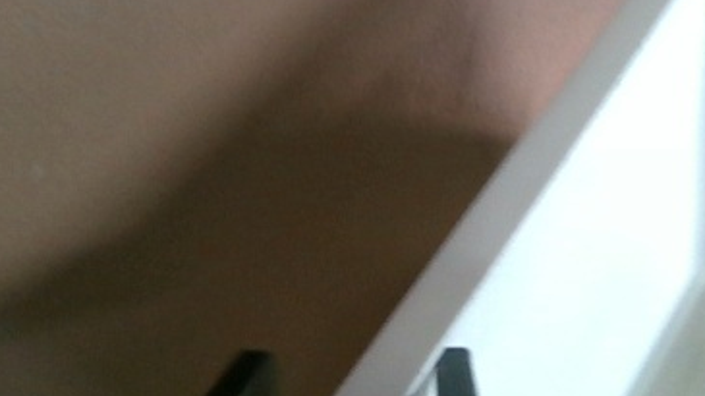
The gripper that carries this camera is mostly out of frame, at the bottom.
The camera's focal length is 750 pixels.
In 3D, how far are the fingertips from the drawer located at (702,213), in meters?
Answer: 0.218 m
